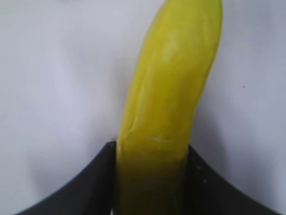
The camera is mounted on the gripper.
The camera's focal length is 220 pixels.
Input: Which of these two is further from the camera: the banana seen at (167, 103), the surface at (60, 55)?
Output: The surface at (60, 55).
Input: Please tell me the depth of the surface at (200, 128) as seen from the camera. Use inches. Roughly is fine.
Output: 5 in.
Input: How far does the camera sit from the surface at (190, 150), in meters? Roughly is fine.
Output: 0.11 m.
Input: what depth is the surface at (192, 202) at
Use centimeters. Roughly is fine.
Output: 9 cm.
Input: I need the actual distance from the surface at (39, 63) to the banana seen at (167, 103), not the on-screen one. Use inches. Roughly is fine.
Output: 3 in.
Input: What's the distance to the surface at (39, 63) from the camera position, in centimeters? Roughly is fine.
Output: 12 cm.
